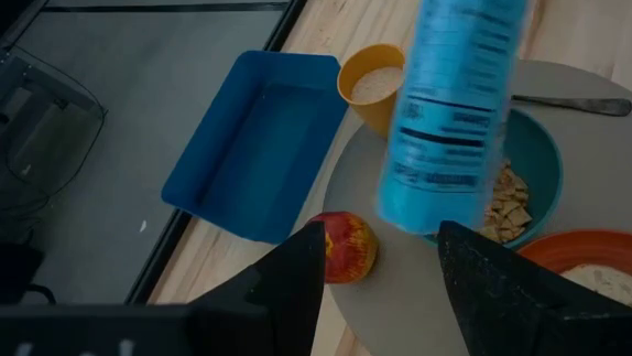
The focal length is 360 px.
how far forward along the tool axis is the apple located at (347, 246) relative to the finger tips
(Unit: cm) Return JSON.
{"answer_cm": 19.2}
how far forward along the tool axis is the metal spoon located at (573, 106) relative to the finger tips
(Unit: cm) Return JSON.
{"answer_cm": 29.1}
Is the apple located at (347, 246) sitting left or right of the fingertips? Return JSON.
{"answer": "left"}
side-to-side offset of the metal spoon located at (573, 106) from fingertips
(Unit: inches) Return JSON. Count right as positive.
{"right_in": 8.9}
